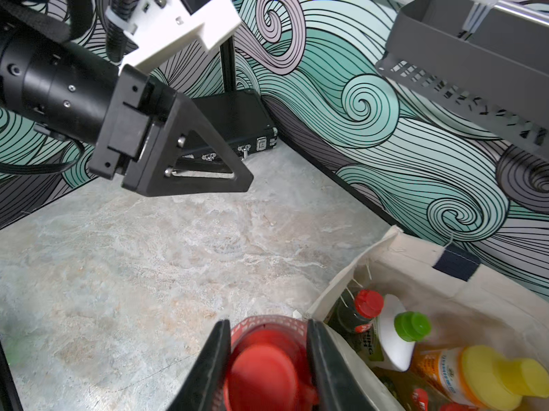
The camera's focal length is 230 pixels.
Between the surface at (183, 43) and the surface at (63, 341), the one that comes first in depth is the surface at (183, 43).
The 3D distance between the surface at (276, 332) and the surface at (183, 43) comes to 17 cm.
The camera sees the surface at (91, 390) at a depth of 36 cm.
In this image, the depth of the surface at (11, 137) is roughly 46 cm.
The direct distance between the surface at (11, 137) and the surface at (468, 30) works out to 83 cm.
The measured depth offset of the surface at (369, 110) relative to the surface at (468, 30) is 20 cm.
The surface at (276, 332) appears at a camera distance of 9 cm.
